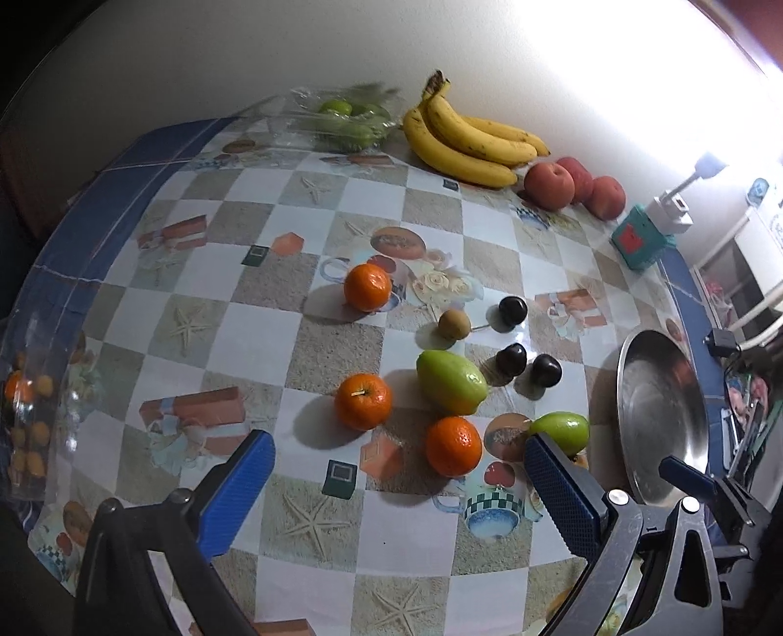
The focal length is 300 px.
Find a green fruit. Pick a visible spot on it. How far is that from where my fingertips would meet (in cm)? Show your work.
Where the fingertips would meet: at (396, 422), depth ≈ 13.1 cm
Green fruit: at (449, 378), depth ≈ 19.2 cm
Forward = object depth - fingertip depth = 19.2 - 13.1 = 6.1 cm
Right of the fingertips ≈ 3.5 cm
Down from the fingertips ≈ -1.2 cm
Total distance = sqrt(forward^2 + right^2 + down^2) = sqrt(6.1^2 + 3.5^2 + (-1.2)^2) = 7.1 cm
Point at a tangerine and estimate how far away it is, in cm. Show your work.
Location: (452, 444)
Opposite edges: (428, 462), (477, 431)
Size in the image = sqrt((477 - 428)^2 + (462 - 431)^2) = 58 px
Physical size ≈ 3.6 cm
Distance from the camera = focal length * physical size / size in the image = 300 * 3.6 / 58 = 18.6 cm
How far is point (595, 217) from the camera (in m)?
0.399
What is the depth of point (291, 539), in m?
0.159
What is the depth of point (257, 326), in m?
0.219
